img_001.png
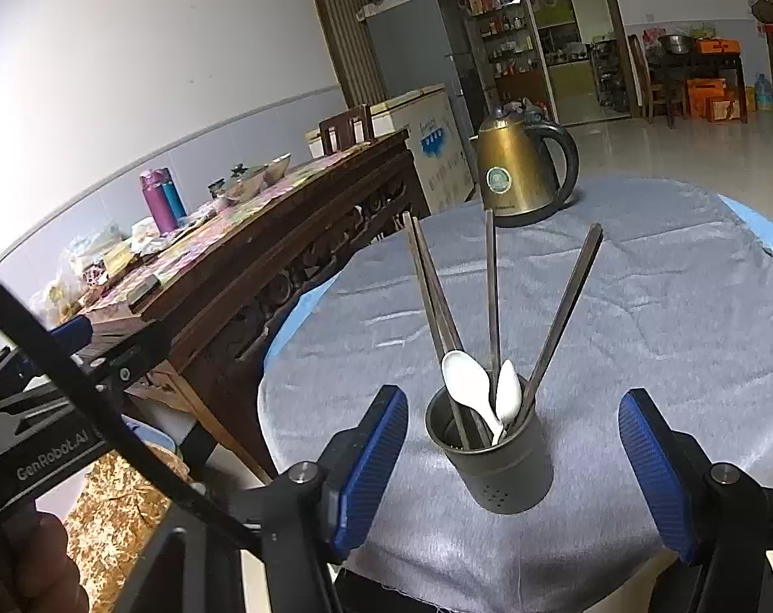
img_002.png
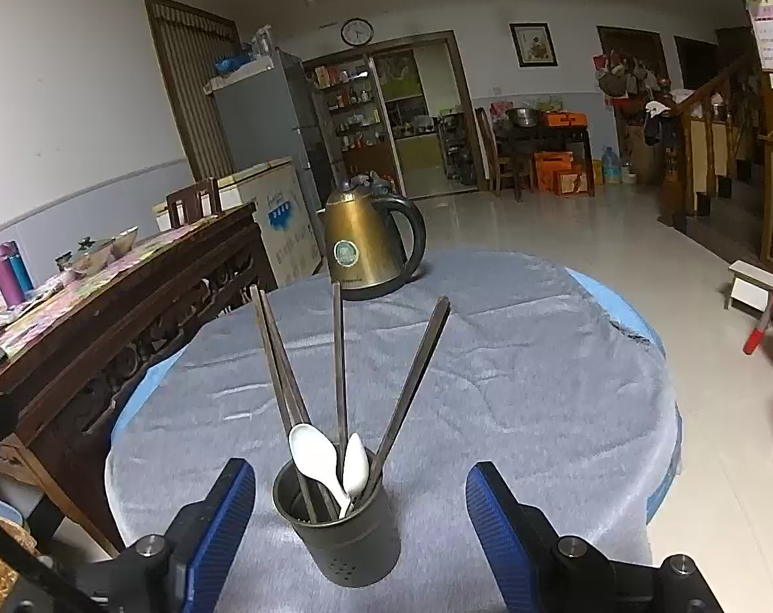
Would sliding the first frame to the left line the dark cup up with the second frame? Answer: yes
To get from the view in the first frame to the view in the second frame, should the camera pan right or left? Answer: right
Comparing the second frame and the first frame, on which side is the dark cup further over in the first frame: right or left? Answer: right
